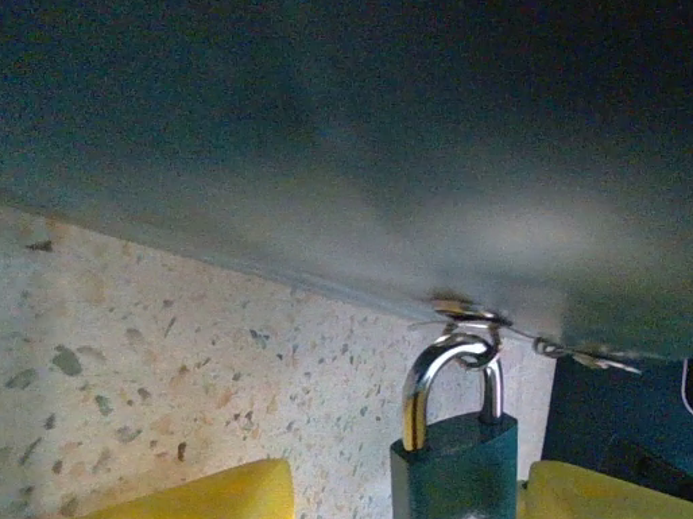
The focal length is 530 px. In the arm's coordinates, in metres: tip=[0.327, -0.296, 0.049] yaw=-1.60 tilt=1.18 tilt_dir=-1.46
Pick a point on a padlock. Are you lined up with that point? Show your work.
Padlock: pixel (450, 469)
Spot straight below the gripper: (408, 485)
Error right in the image ≈ 0.000 m
Error up in the image ≈ 0.006 m
Image right, in the arm's axes = (cos(yaw), sin(yaw)) = (cos(-1.60), sin(-1.60)) = (-0.029, -1.000)
Image up, in the arm's axes = (-sin(yaw), cos(yaw)) = (1.000, -0.029)
Move = error right × image right + error up × image up = 0.000 × (-0.029, -1.000) + 0.006 × (1.000, -0.029) = (0.006, 0.000) m
Target = tip + move = (0.327, -0.296) + (0.006, 0.000) = (0.333, -0.296) m
Length of the move = √(0.006² + 0.000²) = 0.006 m
Lined up (within 0.02 m)? 0.006 < 0.02, so yes
